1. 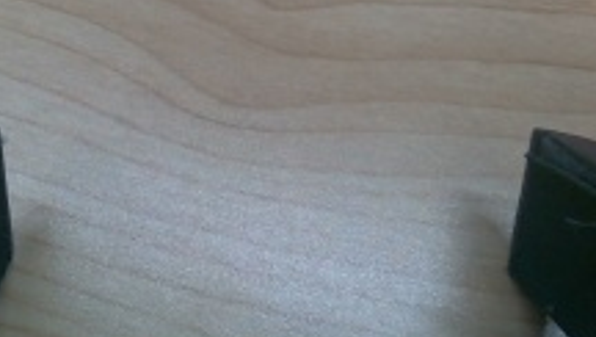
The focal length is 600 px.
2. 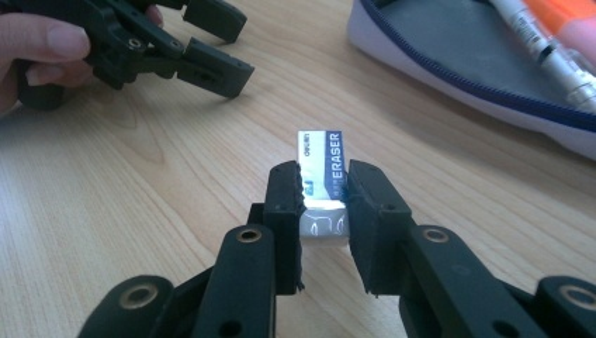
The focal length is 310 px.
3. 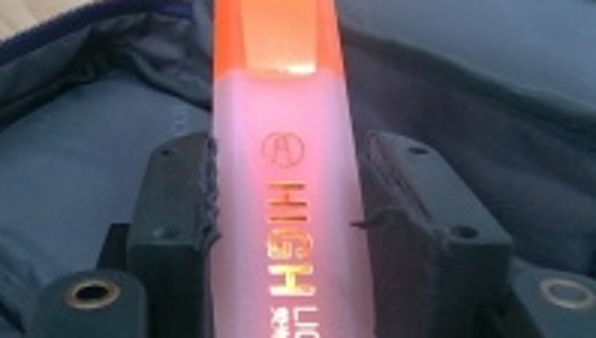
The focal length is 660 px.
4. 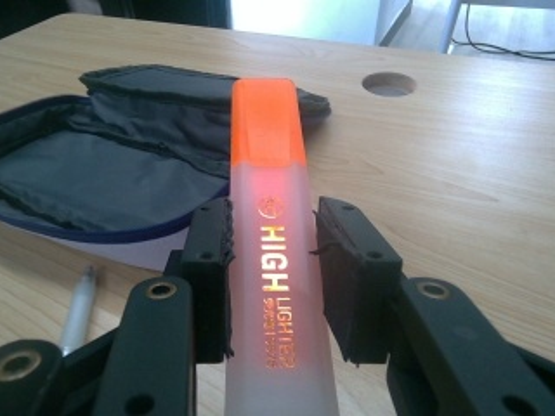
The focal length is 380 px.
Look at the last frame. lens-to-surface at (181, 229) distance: 18.3 cm
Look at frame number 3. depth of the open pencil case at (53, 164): 20.7 cm
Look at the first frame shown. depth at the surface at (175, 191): 10.4 cm
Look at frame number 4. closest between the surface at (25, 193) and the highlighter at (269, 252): the highlighter at (269, 252)
